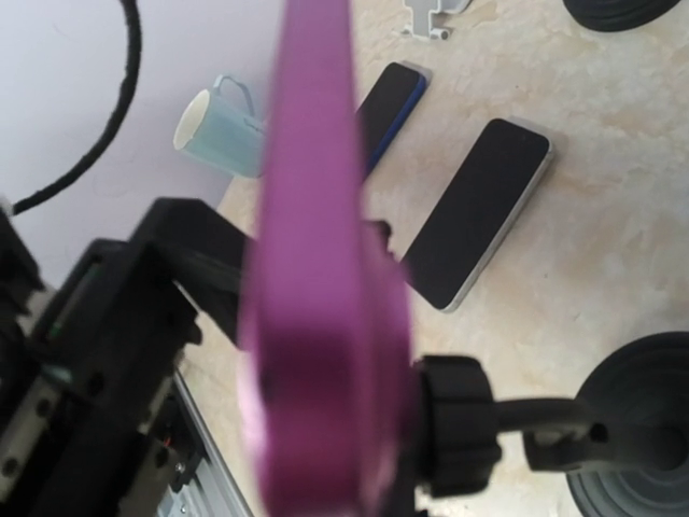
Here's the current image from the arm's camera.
The pale blue mug near (215, 135) vs the silver-edged phone near (479, 210), which is nearer the lens?

The silver-edged phone

Pixel (185, 176) vs pixel (467, 97), which is nearer the lens?

Pixel (467, 97)

The blue-edged phone near (388, 106) vs pixel (142, 153), which is nearer the lens?

The blue-edged phone near (388, 106)

Pixel (398, 38) vs pixel (102, 205), which is nearer the lens?

Pixel (398, 38)

